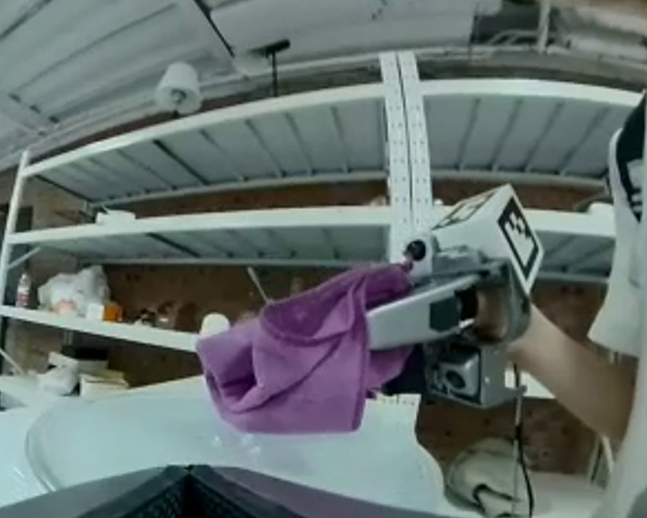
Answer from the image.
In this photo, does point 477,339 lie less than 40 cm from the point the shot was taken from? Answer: yes
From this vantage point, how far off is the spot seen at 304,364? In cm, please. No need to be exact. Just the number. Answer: 17
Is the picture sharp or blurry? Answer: The picture is rather soft and blurry, with little fine detail in the background.
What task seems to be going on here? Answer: A person seems to be using a hand-held gripper to pick up or move a purple cloth over a white table.
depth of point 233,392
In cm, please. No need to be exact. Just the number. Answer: 17
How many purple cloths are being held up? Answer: There is one purple cloth being held up.
